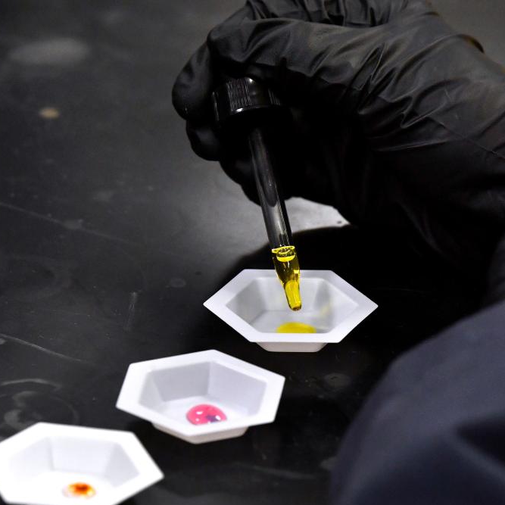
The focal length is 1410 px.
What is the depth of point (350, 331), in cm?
47.1
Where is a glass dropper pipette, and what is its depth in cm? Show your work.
Pixel: (257, 125)
Endpoints: (238, 79), (297, 309)
Apparent size = sqrt((297 - 238)^2 + (309 - 79)^2) = 237 px
Real size: about 8.4 cm
Distance from the camera = focal length * real size / apparent size = 1410 * 8.4 / 237 = 50.0 cm
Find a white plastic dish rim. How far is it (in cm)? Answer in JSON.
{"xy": [68, 430], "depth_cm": 42.5}
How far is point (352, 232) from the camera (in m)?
0.544
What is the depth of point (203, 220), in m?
0.550
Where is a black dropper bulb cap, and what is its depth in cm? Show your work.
Pixel: (242, 99)
Endpoints: (214, 104), (276, 95)
Apparent size = sqrt((276 - 214)^2 + (104 - 95)^2) = 63 px
Real size: about 2.2 cm
Distance from the camera = focal length * real size / apparent size = 1410 * 2.2 / 63 = 49.2 cm
